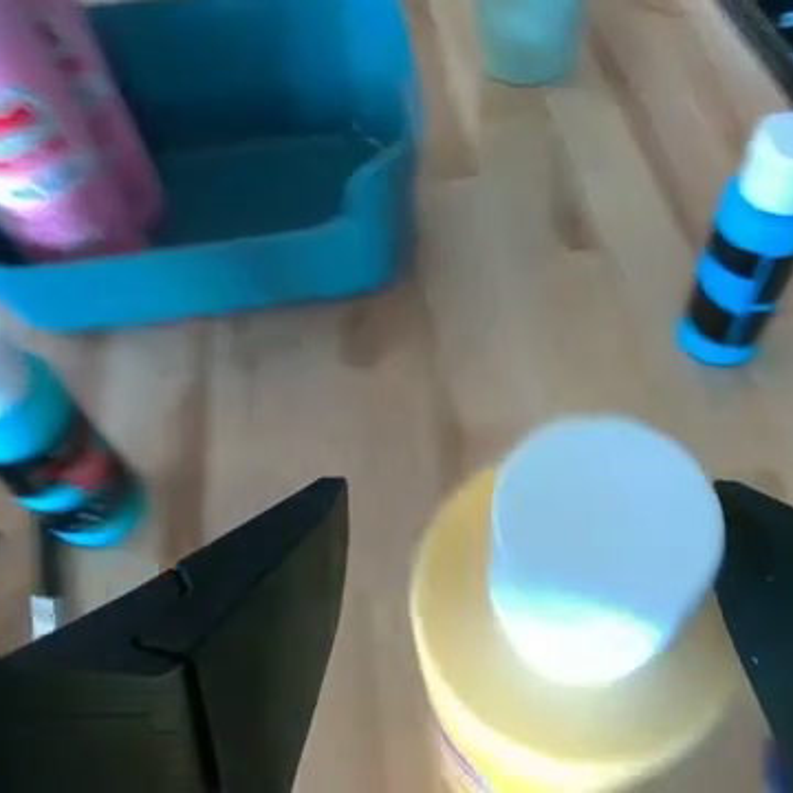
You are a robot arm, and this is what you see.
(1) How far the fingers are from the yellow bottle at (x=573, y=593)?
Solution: 33 mm
